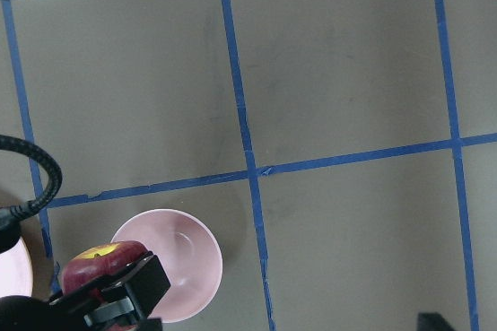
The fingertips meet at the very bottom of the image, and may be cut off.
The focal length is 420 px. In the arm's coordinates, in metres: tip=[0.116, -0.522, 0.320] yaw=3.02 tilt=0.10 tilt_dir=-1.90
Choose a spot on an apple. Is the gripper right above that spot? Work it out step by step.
Apple: at (102, 259)
Where the gripper would land: (264, 223)
Offset right in the image ~ -0.130 m
Offset up in the image ~ -0.006 m
Image right, in the arm's axes = (cos(yaw), sin(yaw)) = (cos(3.02), sin(3.02)) = (-0.993, 0.121)
Image up, in the arm's axes = (-sin(yaw), cos(yaw)) = (-0.121, -0.993)
Move = offset right * image right + offset up * image up = -0.130 * (-0.993, 0.121) + (-0.006) * (-0.121, -0.993) = (0.130, -0.010) m
New position = tip + move = (0.116, -0.522) + (0.130, -0.010) = (0.246, -0.532) m
Distance to move = sqrt(0.130**2 + (-0.010)**2) = 0.130 m
Lined up (within 0.02 m)? 0.130 >= 0.02, so no
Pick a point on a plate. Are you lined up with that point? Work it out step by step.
Plate: at (186, 248)
Where the gripper would land: (264, 223)
Offset right in the image ~ -0.090 m
Offset up in the image ~ -0.026 m
Image right, in the arm's axes = (cos(yaw), sin(yaw)) = (cos(3.02), sin(3.02)) = (-0.993, 0.121)
Image up, in the arm's axes = (-sin(yaw), cos(yaw)) = (-0.121, -0.993)
Move = offset right * image right + offset up * image up = -0.090 * (-0.993, 0.121) + (-0.026) * (-0.121, -0.993) = (0.093, 0.015) m
New position = tip + move = (0.116, -0.522) + (0.093, 0.015) = (0.209, -0.507) m
Distance to move = sqrt(0.093**2 + 0.015**2) = 0.094 m
Lined up (within 0.02 m)? 0.094 >= 0.02, so no
